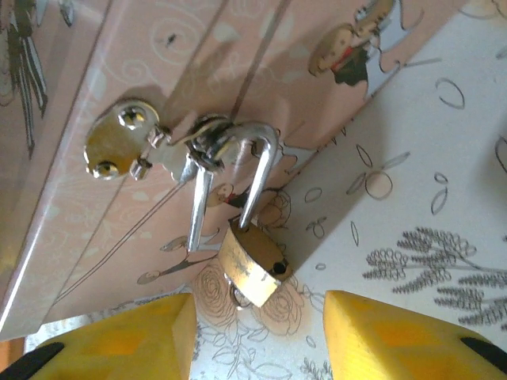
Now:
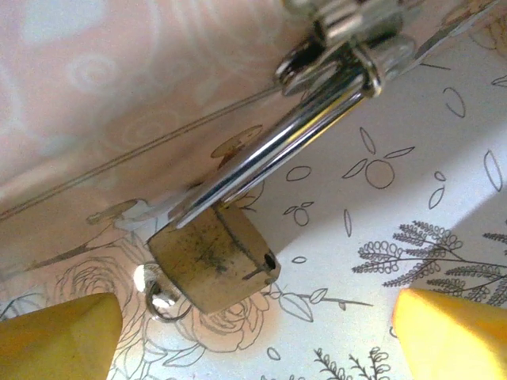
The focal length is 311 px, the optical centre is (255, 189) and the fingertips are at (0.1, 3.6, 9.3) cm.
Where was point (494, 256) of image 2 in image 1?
out of view
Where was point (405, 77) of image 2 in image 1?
[390, 85]
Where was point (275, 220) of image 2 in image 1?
[300, 234]
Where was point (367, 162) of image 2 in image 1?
[365, 176]
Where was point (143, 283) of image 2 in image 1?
[231, 281]
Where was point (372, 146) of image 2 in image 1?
[369, 159]
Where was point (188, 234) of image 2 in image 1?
[228, 250]
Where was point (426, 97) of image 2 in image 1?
[416, 98]
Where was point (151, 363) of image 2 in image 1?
[241, 336]
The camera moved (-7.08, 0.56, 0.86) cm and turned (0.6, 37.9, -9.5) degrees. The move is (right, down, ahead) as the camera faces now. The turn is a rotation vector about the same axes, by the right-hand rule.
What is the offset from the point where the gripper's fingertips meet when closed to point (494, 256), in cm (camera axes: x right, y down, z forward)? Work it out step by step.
Same point in image 1: out of view, so can't triangulate
Depth by eye ~ 9.3 cm
Right of the camera = (x - centre x) * depth / focal length = (494 - 255) * 9.3 / 311 = 7.1 cm
Down from the camera = (y - centre y) * depth / focal length = (256 - 189) * 9.3 / 311 = 2.0 cm
Offset = (right, down, depth) - fingertips = (7.1, 2.0, 9.3) - (0.1, 3.6, 9.3) = (7.0, -1.6, 0.0) cm
Is that point where the fingertips would close? no
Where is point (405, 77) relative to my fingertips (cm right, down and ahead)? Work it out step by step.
Same point in image 1: (390, 85)
Lens distortion: small
Corrected for the turn = (390, 85) rotated by (-0.6, -37.9, 9.5) degrees = (190, 101)
Shift in x = 190 - 405 = -215 px
Pixels from centre = 190 - 255 = -65 px
Depth = (focal length * move right - pixels from centre * move ahead) / shift = (311 * (-7.08) - (-65) * 0.86) / (-215) = (-2201.88 - (-55.9)) / (-215) = -2145.98 / (-215) = 10.0 cm
Right of the camera ~ 4.9 cm
Down from the camera ~ -3.7 cm
Offset = (right, down, depth) - fingertips = (4.9, -3.7, 10.0) - (0.1, 3.6, 9.3) = (4.8, -7.3, 0.7) cm
Is that point where the fingertips would close? no
